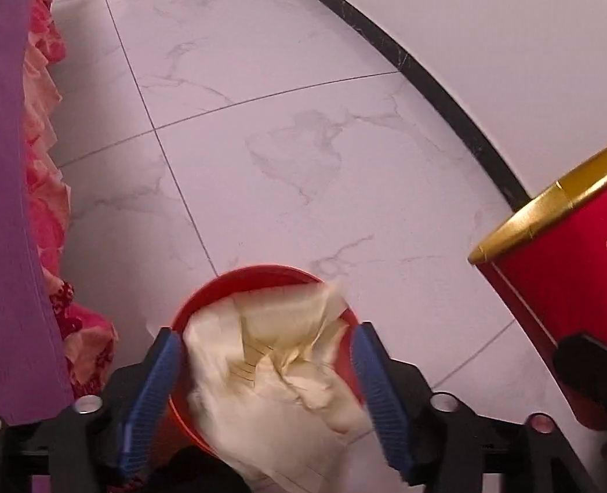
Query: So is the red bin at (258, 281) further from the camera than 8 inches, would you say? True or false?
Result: true
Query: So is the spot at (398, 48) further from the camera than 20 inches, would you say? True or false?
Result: true
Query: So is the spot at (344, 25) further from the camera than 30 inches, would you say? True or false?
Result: true
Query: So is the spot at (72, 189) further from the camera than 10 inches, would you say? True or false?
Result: true
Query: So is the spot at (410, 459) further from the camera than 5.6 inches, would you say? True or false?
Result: false
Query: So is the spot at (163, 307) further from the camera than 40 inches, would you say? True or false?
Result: false
